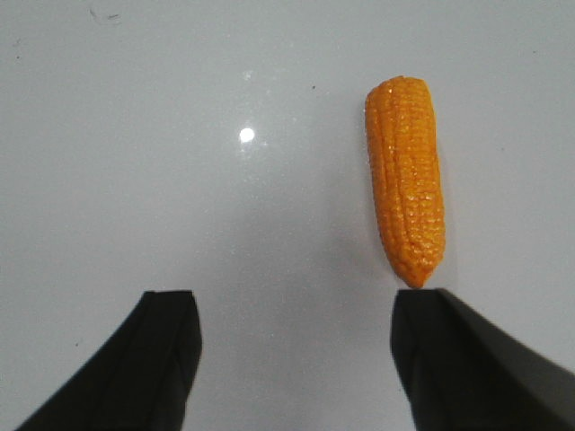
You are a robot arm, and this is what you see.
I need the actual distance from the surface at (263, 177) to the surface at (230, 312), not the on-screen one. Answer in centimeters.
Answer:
9.8
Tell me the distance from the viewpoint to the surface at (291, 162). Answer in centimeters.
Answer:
32.1
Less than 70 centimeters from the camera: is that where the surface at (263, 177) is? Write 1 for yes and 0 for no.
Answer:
1
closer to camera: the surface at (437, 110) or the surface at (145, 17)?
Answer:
surface at (437, 110)
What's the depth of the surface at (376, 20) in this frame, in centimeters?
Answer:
35.5
